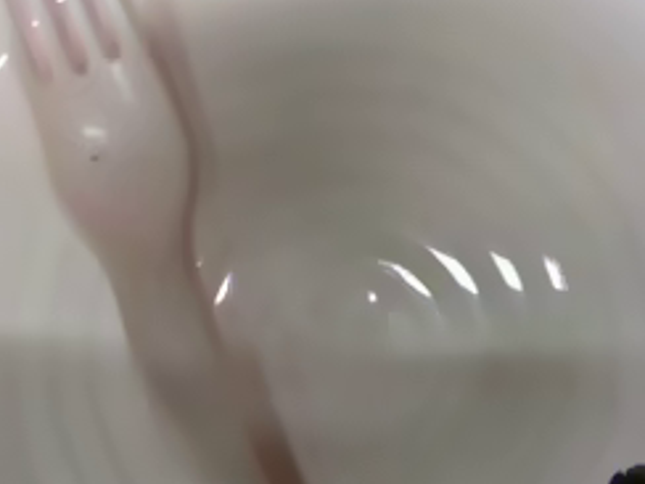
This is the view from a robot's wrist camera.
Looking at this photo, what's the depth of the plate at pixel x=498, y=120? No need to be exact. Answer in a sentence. That's 6 inches.
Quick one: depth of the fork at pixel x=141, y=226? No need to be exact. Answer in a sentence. The camera is 6 inches from the fork at pixel x=141, y=226.
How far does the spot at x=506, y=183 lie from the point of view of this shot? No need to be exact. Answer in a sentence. The camera is 6 inches from the spot at x=506, y=183.
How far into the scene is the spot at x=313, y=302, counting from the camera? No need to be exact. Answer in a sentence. The spot at x=313, y=302 sits about 6 inches away.
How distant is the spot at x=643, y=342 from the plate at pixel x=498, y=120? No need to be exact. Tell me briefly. ~2 inches
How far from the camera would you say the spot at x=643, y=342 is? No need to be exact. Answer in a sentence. I'd say 6 inches.
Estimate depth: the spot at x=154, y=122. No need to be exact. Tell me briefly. Estimated at 6 inches.
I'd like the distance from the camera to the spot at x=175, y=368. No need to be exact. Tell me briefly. About 6 inches.
